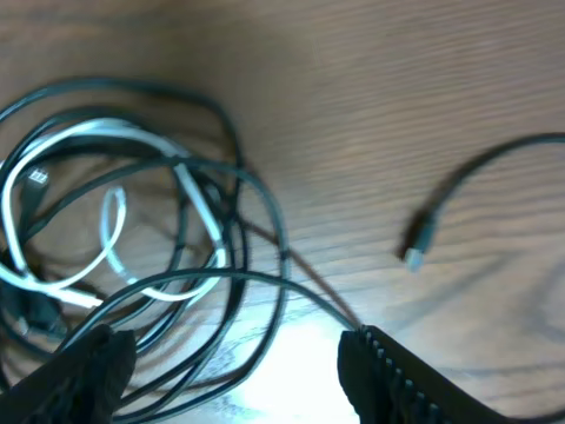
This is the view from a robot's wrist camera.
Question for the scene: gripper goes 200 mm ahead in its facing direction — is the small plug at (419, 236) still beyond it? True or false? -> False.
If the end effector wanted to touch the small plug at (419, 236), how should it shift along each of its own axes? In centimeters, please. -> Right 10.6 cm, down 3.8 cm, forward 12.3 cm.
